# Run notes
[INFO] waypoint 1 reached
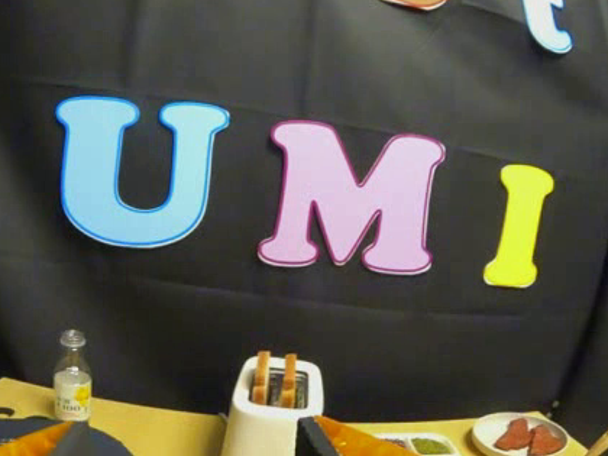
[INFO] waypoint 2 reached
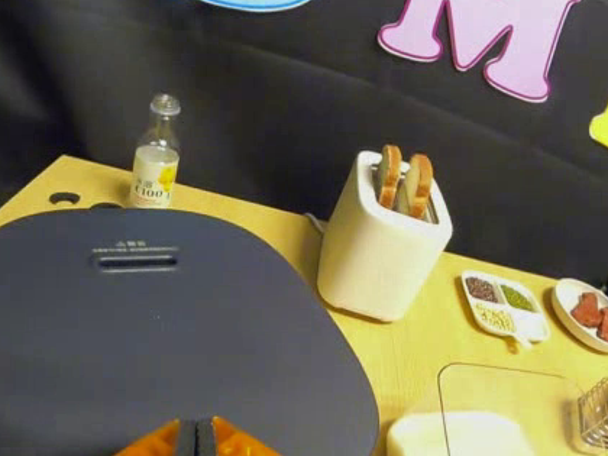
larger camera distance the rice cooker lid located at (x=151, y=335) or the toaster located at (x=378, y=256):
the toaster
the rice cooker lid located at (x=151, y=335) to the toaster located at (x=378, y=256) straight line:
35.8 centimeters
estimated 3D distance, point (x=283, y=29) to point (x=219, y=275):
56.0 centimeters
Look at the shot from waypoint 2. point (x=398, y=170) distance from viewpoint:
55.5 centimeters
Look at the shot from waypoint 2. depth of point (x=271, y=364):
23.8 centimeters
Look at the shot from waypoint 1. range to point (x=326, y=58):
85.2 centimeters
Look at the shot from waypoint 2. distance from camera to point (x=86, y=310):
22.4 centimeters
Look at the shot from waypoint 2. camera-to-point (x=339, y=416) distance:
22.2 centimeters
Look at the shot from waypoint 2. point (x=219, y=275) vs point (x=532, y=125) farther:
point (x=532, y=125)
